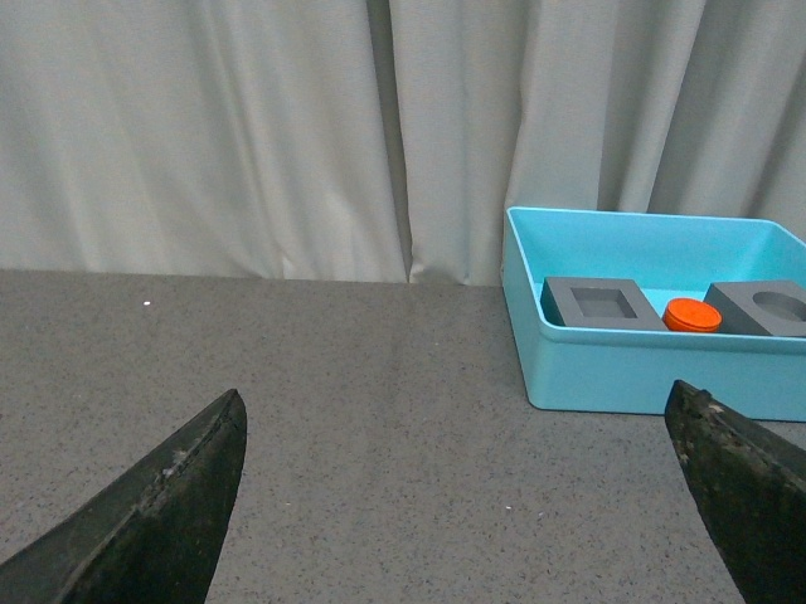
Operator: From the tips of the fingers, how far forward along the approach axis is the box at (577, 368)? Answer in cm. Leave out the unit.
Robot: 26.8
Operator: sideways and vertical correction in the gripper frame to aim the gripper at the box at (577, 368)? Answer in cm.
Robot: 14.0 right, then 19.1 down
